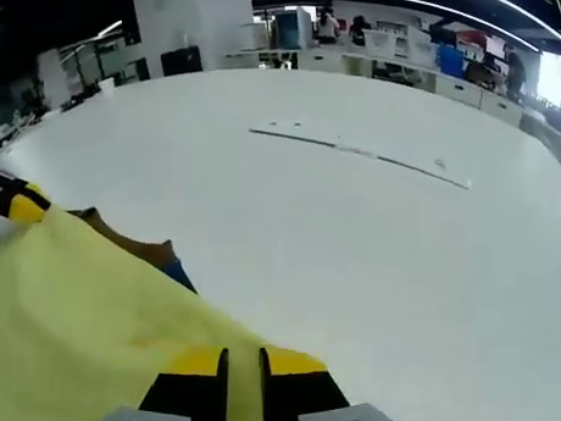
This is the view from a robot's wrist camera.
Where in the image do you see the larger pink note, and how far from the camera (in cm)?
I can't find the larger pink note in this picture.
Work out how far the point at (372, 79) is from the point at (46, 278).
It's about 88.4cm.
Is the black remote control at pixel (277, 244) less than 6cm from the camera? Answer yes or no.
I don't see a black remote control.
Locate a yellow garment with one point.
(66, 333)
